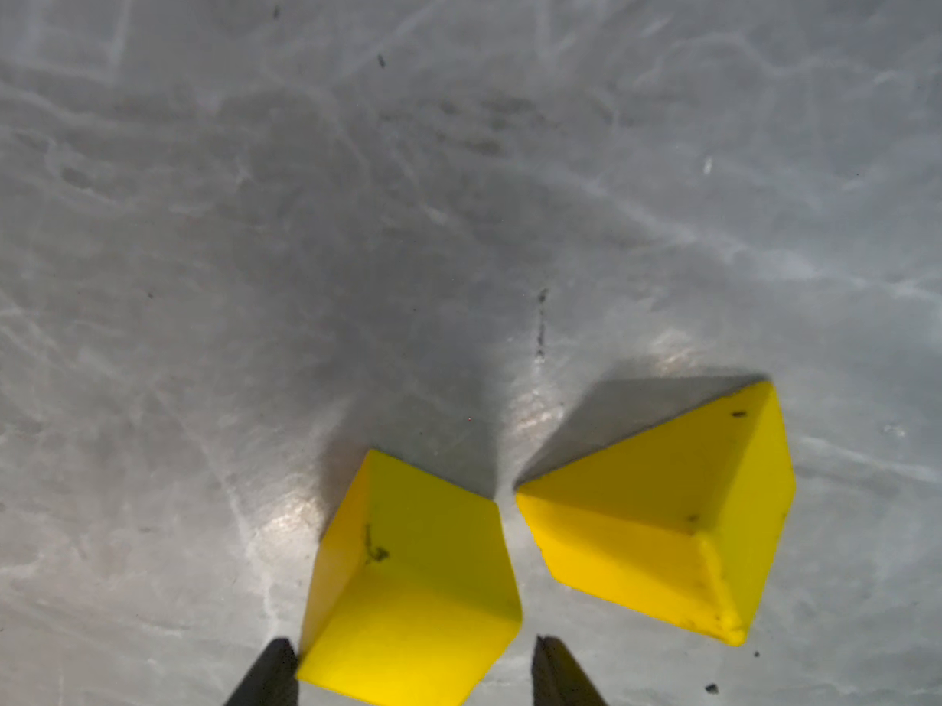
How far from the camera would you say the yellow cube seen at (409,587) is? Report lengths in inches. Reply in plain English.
The yellow cube seen at (409,587) appears at a camera distance of 3.2 inches.
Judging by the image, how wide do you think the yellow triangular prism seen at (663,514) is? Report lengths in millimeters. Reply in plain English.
The real-world width of the yellow triangular prism seen at (663,514) is close to 48 millimeters.
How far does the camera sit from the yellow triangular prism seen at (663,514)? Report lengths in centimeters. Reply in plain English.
Measured from the camera, the yellow triangular prism seen at (663,514) is 8.8 centimeters away.
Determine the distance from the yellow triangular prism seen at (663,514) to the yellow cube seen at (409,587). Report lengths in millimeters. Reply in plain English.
From the yellow triangular prism seen at (663,514) to the yellow cube seen at (409,587) it is 45 millimeters.
